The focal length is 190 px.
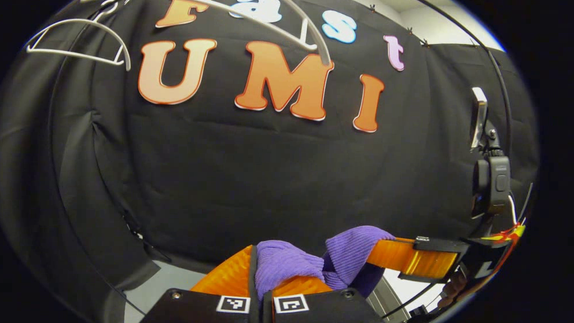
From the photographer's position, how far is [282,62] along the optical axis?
1.938 feet

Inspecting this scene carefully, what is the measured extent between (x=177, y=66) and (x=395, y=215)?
116.7cm

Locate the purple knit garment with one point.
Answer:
[291, 259]

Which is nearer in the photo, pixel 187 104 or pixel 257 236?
pixel 187 104

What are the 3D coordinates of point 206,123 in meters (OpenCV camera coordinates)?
(-0.289, -0.159, 0.616)

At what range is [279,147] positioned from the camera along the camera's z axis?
0.688m

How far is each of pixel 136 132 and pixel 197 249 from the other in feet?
2.272

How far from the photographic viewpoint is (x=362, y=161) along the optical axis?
27.87 inches

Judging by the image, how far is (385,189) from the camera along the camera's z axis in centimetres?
71.3

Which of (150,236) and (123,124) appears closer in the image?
(123,124)

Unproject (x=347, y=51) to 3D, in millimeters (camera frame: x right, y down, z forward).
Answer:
(271, -510, 614)

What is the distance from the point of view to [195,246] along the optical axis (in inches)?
29.40

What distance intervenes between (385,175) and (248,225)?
0.641 meters

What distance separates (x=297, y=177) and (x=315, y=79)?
1.440 feet

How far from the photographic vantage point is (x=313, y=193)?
75.3cm

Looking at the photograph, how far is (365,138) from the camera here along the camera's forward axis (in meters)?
0.687

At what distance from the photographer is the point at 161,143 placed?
0.601 metres
